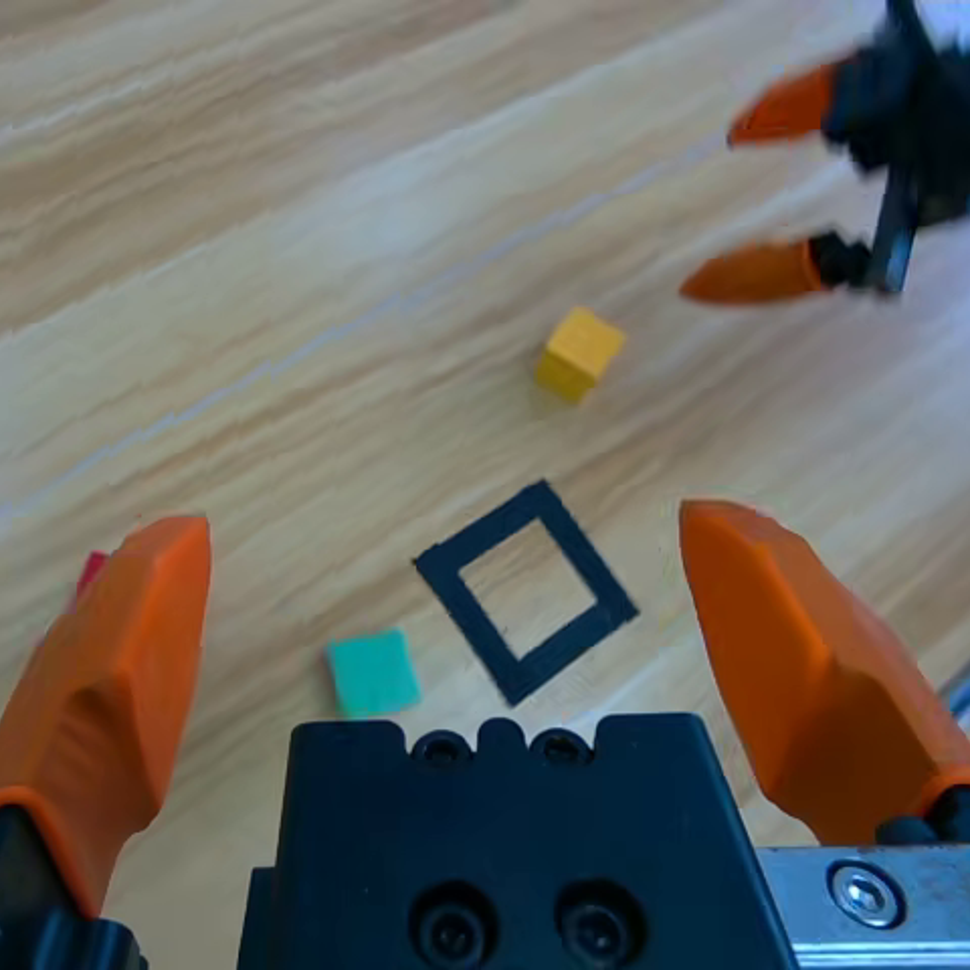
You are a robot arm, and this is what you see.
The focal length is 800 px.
### Determine if the teal-green cube near column 374, row 677 sits right or left of the yellow cube near column 587, row 342 in the picture.
left

### Which direction in the image, down or up, should the yellow cube near column 587, row 342 be moved toward the teal-green cube near column 374, row 677?
down

### I need to know whether the yellow cube near column 587, row 342 is too wide for fingers that open to 5.4 centimeters. Is it? True or false?
false

